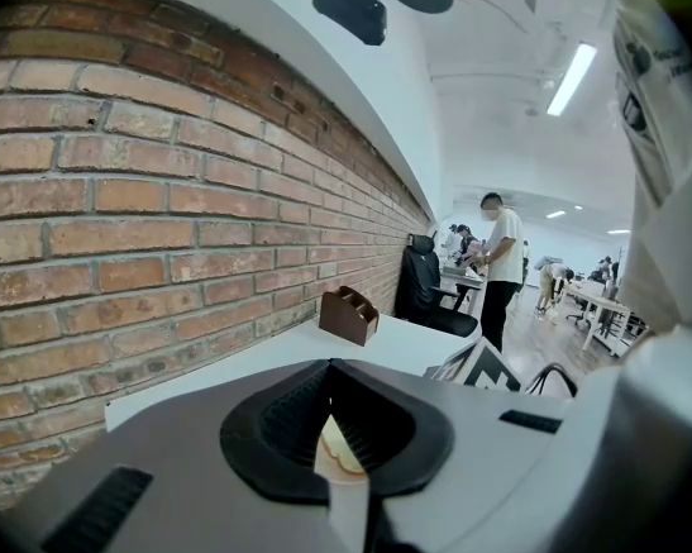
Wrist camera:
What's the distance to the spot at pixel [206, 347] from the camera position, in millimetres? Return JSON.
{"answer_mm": 313}

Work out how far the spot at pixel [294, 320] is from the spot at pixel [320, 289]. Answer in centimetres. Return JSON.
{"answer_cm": 14.3}

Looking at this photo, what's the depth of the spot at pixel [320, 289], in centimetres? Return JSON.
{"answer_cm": 62.8}

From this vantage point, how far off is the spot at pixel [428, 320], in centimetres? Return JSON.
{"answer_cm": 149.0}

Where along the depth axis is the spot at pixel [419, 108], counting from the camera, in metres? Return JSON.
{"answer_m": 0.902}

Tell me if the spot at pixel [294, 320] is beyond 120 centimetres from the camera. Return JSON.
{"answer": false}

